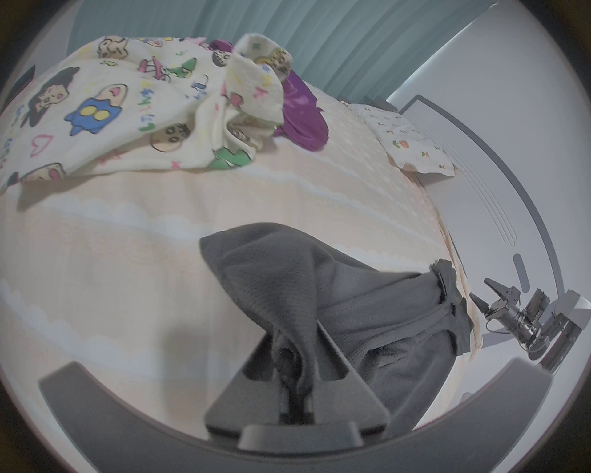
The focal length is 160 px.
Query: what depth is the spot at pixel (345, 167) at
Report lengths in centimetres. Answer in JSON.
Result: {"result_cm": 25.8}
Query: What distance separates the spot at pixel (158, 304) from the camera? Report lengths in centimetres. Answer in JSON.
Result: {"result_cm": 6.3}
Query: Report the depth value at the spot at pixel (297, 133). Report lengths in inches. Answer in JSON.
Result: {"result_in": 7.7}
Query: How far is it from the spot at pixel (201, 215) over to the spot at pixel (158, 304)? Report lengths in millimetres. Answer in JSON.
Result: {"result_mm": 61}
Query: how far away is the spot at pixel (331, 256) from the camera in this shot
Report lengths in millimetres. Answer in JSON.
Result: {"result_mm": 136}
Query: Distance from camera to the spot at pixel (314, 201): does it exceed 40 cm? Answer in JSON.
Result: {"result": false}
